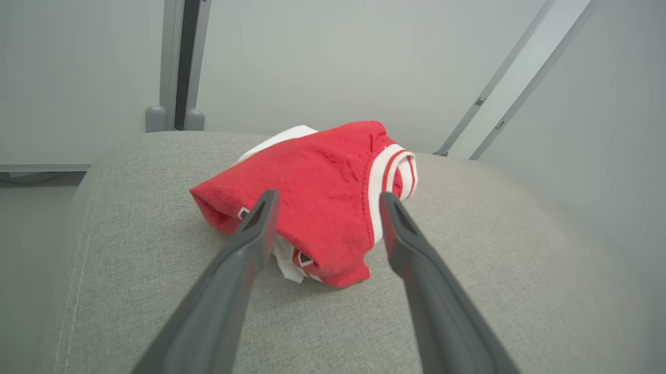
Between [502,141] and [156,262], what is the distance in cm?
120.8

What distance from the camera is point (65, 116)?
465 millimetres

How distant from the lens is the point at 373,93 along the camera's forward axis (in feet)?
2.60

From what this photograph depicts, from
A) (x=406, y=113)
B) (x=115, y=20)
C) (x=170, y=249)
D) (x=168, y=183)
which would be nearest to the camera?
(x=170, y=249)

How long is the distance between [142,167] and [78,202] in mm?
62

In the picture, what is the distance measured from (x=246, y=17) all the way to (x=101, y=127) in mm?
376

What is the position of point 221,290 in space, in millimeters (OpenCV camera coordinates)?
(-28, 27, 64)

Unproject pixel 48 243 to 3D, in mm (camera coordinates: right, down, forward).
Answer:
(-553, 114, 466)

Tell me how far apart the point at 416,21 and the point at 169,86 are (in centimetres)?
64.5

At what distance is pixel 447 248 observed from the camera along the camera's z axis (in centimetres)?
29.3

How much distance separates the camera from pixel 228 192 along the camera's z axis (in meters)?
0.17

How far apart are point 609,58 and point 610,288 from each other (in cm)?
76.2

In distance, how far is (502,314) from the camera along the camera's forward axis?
0.25m

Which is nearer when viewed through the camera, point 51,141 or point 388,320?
point 388,320

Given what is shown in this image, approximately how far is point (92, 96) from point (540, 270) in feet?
2.64

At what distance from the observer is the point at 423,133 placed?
1074mm

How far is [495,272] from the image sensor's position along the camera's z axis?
291 millimetres

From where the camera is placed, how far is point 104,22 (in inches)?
16.06

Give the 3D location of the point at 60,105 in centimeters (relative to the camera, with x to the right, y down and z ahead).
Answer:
(-51.0, -15.0, 45.0)

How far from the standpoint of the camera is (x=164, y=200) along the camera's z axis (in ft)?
0.73

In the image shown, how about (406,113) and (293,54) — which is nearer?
(293,54)

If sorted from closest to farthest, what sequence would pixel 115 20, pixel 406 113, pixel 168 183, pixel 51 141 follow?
1. pixel 168 183
2. pixel 115 20
3. pixel 51 141
4. pixel 406 113

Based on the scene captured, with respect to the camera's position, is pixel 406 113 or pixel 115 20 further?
pixel 406 113
